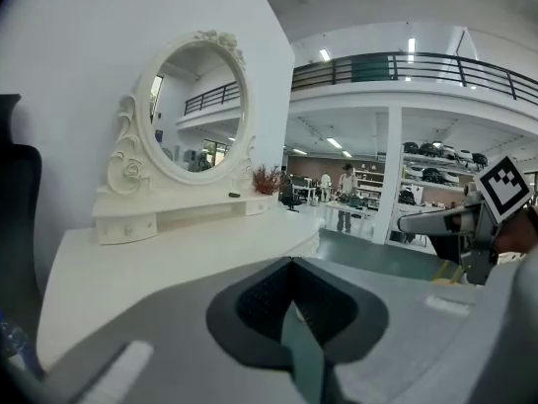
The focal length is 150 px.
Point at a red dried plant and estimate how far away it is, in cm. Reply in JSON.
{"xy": [266, 182], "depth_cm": 84.5}
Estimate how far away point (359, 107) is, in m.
2.397
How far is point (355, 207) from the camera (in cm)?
264.1
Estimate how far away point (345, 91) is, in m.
2.443
